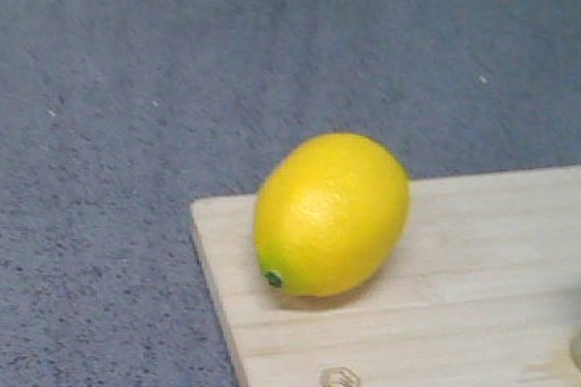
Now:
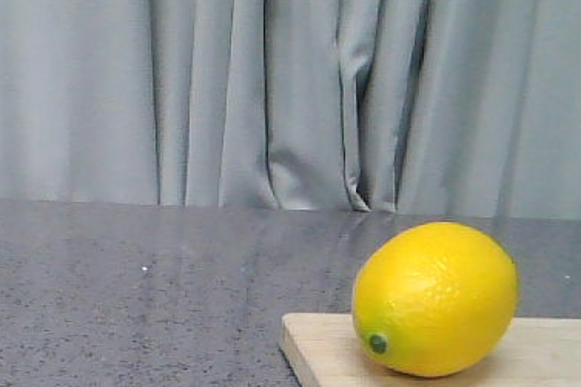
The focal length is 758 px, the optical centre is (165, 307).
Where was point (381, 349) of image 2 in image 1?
[277, 284]
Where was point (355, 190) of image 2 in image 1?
out of view
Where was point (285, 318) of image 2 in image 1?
[194, 208]
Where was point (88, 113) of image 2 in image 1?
out of view
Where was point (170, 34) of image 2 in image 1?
out of view
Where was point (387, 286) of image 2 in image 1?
[285, 224]
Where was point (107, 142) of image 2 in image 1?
out of view
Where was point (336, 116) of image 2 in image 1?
out of view
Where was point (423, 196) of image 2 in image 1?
out of view
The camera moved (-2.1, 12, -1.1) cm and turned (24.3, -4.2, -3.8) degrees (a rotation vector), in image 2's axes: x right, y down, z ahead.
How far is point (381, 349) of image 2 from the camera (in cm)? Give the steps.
Match in image 1: (277, 284)
Lens distortion: small
With the camera's turn undone = (277, 284) rotated by (-24.3, 4.2, 3.8) degrees = (337, 635)
Disparity in y = 635 − 349 = 286 px
Pixels from centre = 635 − 307 = 328 px
Depth = (focal length × move down − pixels from centre × move ahead) ÷ disparity = (758 × 12 − 328 × (-1.1)) ÷ 286 = (9096 − (-360.8)) ÷ 286 = 9456.8 ÷ 286 = 33.1 cm
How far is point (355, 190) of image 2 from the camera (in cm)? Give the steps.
Match in image 1: out of view, so can't triangulate
Depth by eye ≈ 74.2 cm
